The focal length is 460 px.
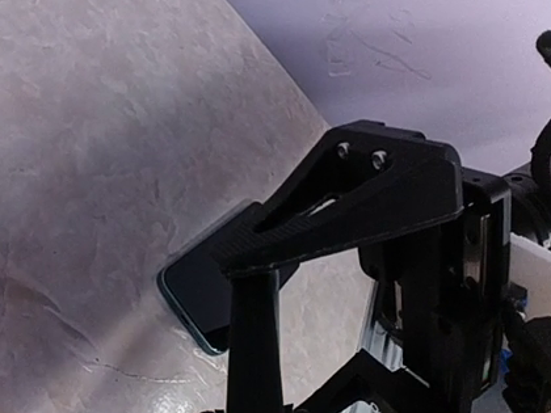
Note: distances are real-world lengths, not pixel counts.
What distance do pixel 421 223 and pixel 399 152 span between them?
0.027 metres

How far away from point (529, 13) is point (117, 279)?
2.056ft

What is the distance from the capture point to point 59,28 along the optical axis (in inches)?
12.93

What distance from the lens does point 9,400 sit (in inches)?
7.40

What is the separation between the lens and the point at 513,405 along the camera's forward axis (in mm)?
130

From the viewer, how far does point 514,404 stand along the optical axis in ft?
0.427

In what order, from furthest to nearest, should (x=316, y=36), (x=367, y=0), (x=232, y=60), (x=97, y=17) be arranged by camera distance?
(x=316, y=36) → (x=367, y=0) → (x=232, y=60) → (x=97, y=17)

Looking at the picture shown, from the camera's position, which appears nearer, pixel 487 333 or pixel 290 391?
pixel 487 333

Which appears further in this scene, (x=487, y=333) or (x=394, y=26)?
(x=394, y=26)

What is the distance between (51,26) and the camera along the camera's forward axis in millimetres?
323

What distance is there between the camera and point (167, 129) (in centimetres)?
37.6

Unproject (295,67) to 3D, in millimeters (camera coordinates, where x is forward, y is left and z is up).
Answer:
(697, -33, 215)

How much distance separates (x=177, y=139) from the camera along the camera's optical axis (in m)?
0.382

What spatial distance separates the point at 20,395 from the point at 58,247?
0.091 metres

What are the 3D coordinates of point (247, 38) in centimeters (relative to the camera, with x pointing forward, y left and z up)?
(58.4, 3.5, 22.1)

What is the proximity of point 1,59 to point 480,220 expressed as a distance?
0.307 m

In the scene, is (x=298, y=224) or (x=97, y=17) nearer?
(x=298, y=224)

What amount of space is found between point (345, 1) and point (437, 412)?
59.3cm

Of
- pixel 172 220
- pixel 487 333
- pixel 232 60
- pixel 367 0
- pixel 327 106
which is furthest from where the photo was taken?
pixel 327 106

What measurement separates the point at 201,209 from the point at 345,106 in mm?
417

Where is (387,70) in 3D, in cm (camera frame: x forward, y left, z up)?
(66.6, -17.1, 20.4)

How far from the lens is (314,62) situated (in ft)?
2.247

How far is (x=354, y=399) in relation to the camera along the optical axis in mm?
196
